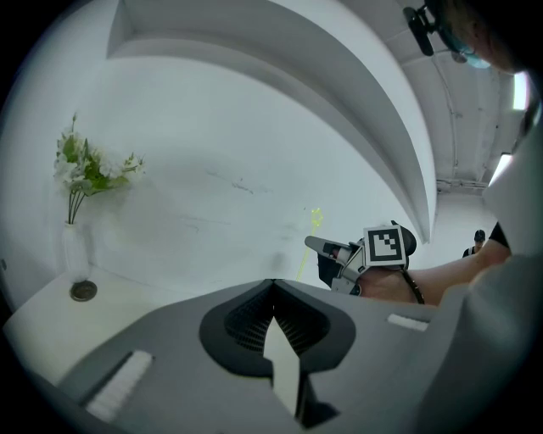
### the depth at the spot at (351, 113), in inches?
roughly 14.5 in

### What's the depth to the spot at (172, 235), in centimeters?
roughly 22.6 cm

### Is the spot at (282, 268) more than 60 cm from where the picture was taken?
nope

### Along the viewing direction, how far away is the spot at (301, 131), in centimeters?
roughly 30.5 cm

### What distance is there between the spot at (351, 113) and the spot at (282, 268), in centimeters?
roughly 61.6 cm

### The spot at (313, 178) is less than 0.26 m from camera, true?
nope

